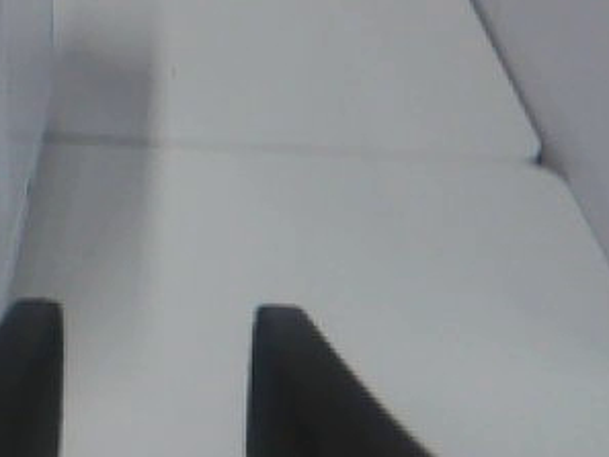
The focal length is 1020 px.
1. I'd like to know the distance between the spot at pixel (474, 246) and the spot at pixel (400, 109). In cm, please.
Around 12.4 centimeters.
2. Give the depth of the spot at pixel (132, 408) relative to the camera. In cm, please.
Around 43.4 centimeters.
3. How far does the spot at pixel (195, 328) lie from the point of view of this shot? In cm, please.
Around 47.1 centimeters.
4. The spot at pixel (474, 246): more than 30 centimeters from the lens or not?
Yep.
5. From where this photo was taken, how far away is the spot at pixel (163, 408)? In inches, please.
Around 17.1 inches.
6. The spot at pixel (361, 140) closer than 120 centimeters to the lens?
Yep.
